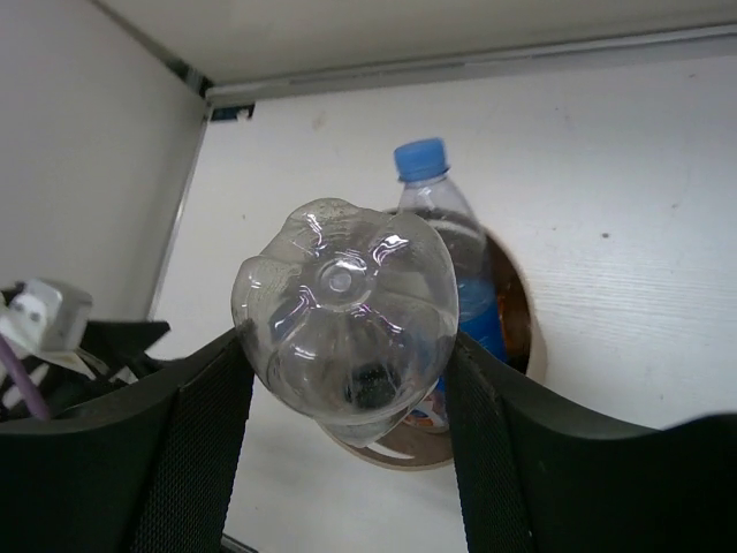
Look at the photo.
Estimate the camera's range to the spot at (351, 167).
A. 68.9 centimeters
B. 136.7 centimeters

A

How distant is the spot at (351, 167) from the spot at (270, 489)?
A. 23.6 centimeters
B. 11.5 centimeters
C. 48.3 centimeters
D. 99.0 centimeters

C

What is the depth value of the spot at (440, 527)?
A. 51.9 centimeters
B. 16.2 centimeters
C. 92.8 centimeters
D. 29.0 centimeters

A

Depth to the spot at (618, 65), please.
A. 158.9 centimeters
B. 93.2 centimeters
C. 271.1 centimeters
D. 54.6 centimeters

D

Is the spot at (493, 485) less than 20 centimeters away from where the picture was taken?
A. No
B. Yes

B

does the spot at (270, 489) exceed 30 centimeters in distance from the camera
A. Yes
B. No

A

